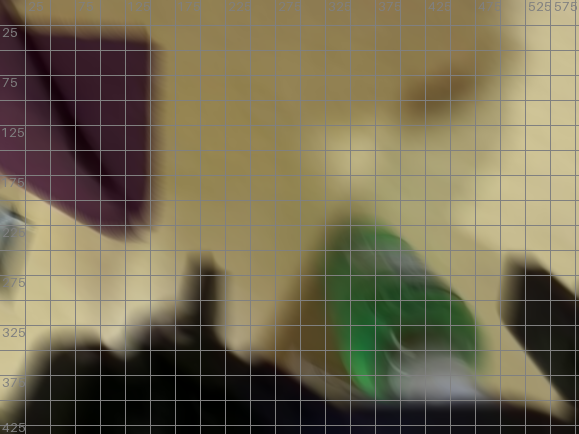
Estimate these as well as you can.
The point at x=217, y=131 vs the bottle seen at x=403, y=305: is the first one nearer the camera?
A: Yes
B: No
B
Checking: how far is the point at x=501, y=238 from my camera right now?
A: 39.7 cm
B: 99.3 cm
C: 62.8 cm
A
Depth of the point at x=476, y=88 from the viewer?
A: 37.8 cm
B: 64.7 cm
A
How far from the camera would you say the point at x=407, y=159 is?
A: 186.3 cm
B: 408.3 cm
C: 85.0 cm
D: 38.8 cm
D
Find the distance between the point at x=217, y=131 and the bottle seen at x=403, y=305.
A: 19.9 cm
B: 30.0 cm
A
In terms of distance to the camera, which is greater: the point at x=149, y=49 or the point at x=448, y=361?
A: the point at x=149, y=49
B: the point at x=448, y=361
A
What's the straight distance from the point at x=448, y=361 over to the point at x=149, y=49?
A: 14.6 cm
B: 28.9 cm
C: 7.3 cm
B
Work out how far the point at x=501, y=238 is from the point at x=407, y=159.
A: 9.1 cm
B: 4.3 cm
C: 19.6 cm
A
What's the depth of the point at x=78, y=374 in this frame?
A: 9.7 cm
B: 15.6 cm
A
